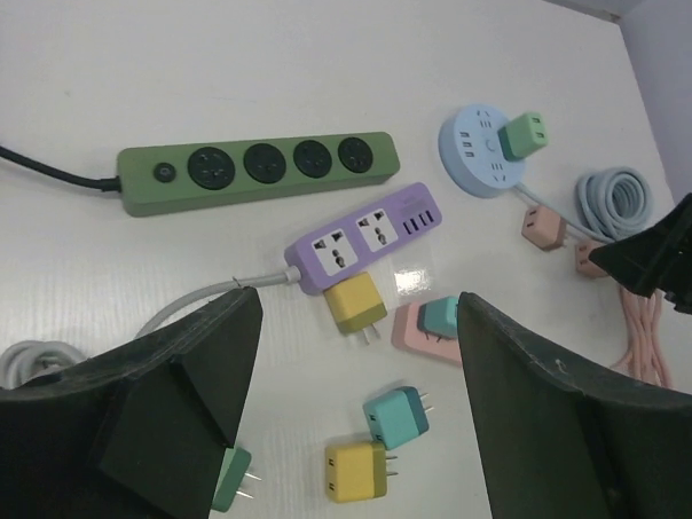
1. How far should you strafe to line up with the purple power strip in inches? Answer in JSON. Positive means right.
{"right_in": -1.1}
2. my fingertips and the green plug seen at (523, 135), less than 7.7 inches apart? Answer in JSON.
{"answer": false}
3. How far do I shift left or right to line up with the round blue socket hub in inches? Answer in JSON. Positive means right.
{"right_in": 4.5}
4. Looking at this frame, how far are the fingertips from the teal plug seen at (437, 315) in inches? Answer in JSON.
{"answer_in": 9.8}
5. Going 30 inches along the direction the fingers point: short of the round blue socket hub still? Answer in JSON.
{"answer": false}
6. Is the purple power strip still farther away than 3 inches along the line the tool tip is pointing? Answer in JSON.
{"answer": true}
